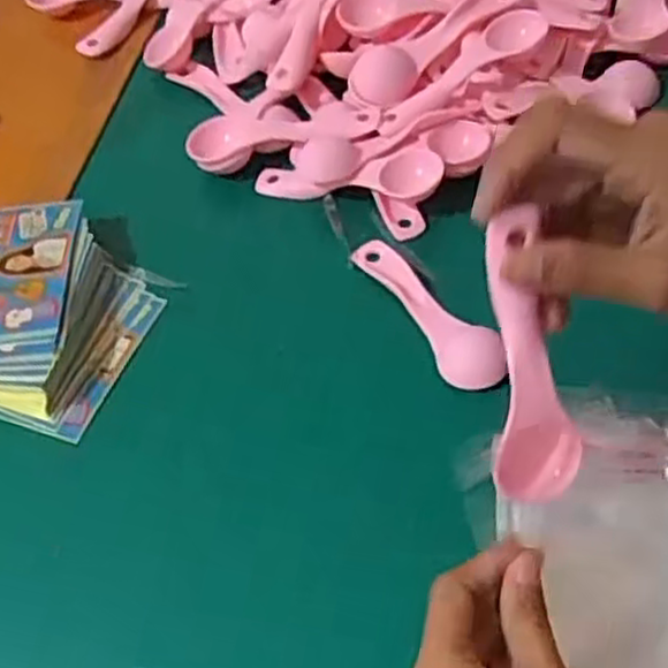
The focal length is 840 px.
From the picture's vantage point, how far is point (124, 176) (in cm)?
51.5

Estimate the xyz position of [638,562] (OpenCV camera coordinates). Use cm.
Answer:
(13.3, 9.9, 34.8)

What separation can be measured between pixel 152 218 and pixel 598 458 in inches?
11.56

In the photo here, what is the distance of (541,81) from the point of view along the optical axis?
0.483 metres

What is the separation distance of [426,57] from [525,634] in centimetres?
34.6

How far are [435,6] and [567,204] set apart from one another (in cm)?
26.5

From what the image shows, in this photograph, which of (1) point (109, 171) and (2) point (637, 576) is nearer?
(2) point (637, 576)

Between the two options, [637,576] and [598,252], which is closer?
[598,252]

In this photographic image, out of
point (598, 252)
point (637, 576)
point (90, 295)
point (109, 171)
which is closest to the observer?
point (598, 252)

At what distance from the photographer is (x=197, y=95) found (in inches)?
21.68

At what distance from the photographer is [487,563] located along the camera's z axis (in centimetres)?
30.2

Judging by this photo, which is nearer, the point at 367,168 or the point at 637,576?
the point at 637,576

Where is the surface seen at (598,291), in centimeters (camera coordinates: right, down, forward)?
(9.0, -1.4, 27.8)

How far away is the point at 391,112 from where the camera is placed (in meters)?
0.486

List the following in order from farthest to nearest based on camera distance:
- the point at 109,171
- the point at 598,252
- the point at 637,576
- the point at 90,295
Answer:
the point at 109,171 > the point at 90,295 > the point at 637,576 > the point at 598,252

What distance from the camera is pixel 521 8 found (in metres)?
0.486

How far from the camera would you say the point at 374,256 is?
0.456 m

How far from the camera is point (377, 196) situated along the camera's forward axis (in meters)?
0.467

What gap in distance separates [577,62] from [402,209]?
146 millimetres

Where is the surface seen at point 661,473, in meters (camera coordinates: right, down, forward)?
(0.145, 0.062, 0.355)

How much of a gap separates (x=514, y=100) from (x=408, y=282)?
12.9cm

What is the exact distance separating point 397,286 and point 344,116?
111 millimetres

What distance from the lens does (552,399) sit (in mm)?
299
